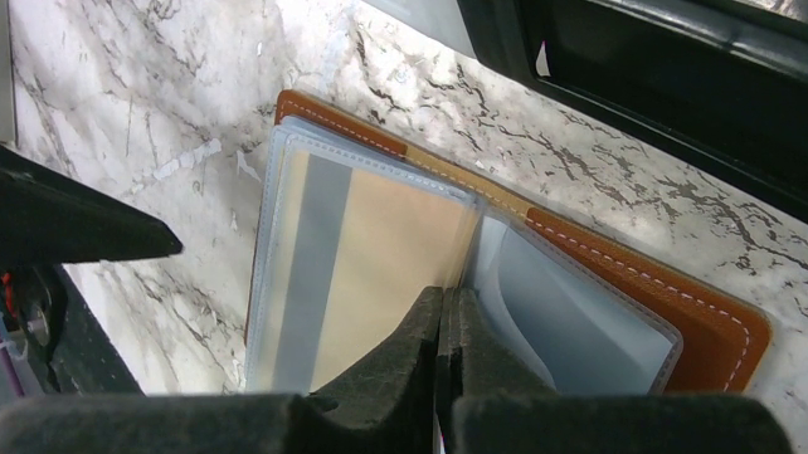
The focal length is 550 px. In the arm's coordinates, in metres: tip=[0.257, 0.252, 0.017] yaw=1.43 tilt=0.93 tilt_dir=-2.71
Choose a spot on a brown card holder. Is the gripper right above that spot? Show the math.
Brown card holder: pixel (723, 326)
Where the gripper would land: (464, 291)
Offset right in the image ≈ 0.068 m
Offset up in the image ≈ 0.003 m
Image right, in the arm's axes = (cos(yaw), sin(yaw)) = (cos(1.43), sin(1.43)) = (0.140, 0.990)
Image up, in the arm's axes = (-sin(yaw), cos(yaw)) = (-0.990, 0.140)
Move = offset right × image right + offset up × image up = 0.068 × (0.140, 0.990) + 0.003 × (-0.990, 0.140) = (0.007, 0.068) m
Target = tip + move = (0.257, 0.252) + (0.007, 0.068) = (0.264, 0.320) m
Length of the move = √(0.007² + 0.068²) = 0.068 m
Lined up (within 0.02 m)? 0.068 ≥ 0.02, so no
